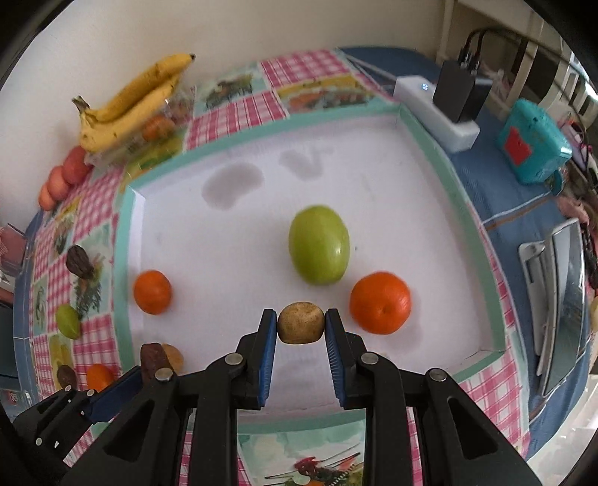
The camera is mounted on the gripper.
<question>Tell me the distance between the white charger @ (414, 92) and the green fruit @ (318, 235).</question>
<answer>8.7 inches</answer>
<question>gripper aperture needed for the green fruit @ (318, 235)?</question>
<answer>1.5 inches</answer>
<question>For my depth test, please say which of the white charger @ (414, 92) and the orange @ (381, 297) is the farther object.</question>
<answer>The white charger</answer>
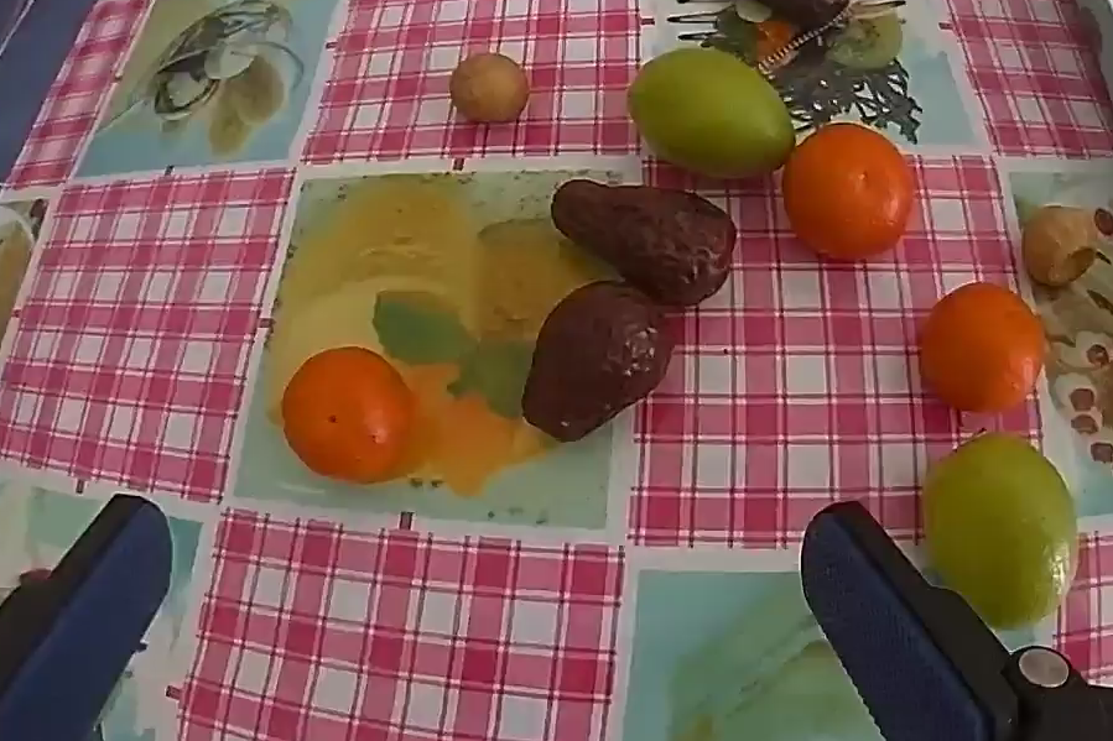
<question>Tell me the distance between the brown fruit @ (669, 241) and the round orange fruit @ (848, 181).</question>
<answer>2.1 inches</answer>
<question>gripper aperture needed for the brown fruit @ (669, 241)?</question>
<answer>1.1 inches</answer>
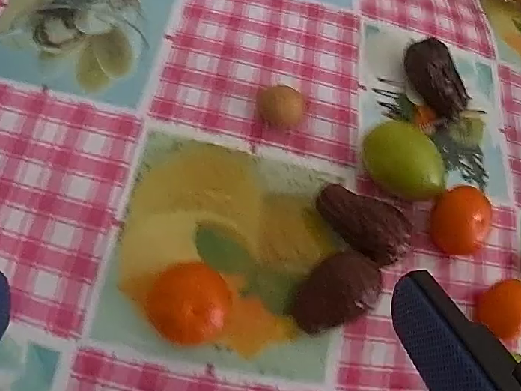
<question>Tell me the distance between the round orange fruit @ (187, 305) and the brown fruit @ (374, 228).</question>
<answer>3.8 inches</answer>
